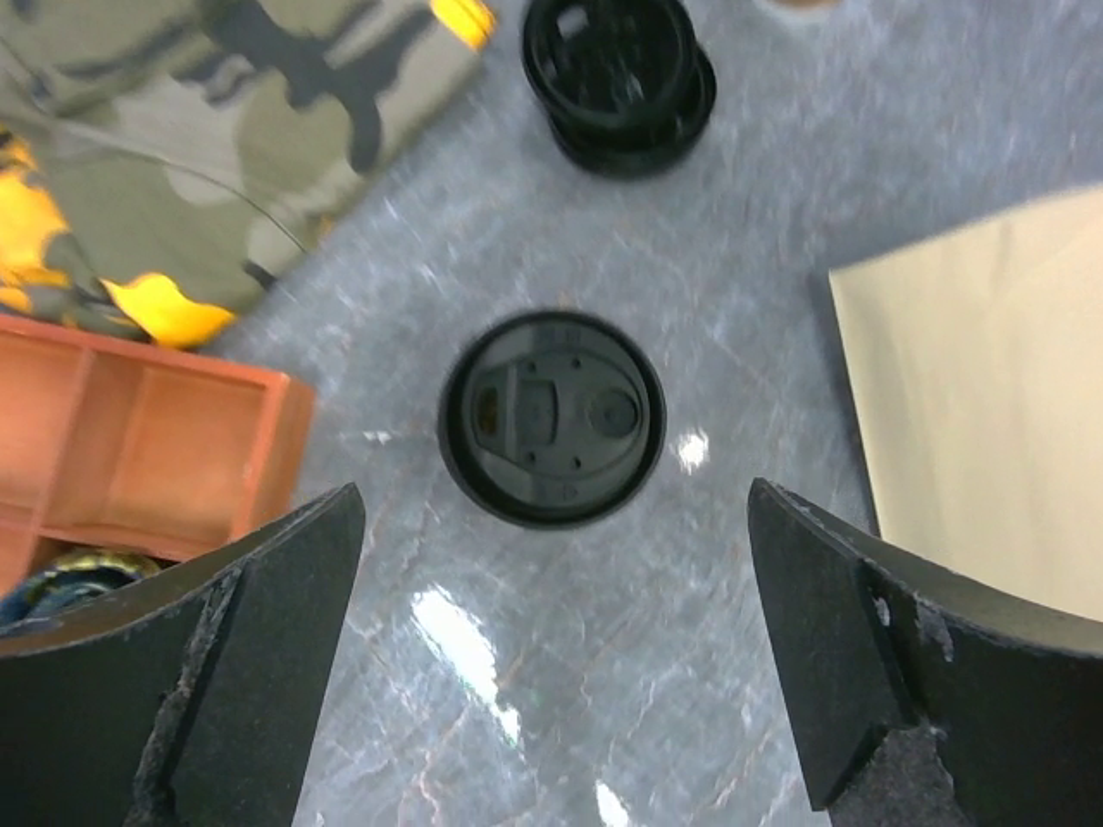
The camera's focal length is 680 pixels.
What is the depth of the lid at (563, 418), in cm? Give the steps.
Actual size ≈ 8.7 cm
Endpoints: (440, 418), (664, 418)
Apparent size = 664 − 440 = 224 px
Distance = focal length × actual size ÷ apparent size = 680 × 8.7 ÷ 224 = 26.4 cm
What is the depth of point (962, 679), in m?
0.070
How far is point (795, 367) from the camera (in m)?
0.369
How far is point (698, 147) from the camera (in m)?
0.383
